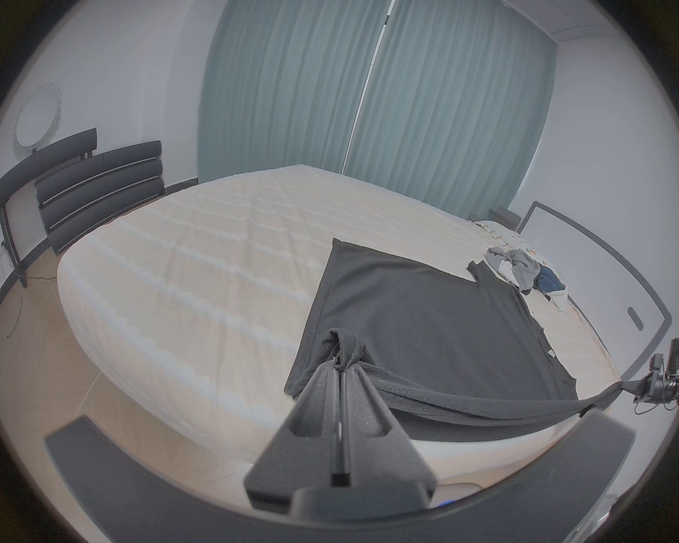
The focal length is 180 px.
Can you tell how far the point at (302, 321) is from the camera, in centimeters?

21.8 cm or so.

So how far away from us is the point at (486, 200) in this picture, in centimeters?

Roughly 143.3 cm.

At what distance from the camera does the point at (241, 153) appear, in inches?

It's 59.6 in away.

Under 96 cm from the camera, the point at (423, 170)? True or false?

false

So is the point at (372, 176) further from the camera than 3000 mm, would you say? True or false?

false

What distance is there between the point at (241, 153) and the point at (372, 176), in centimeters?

It comes to 132.2 cm.

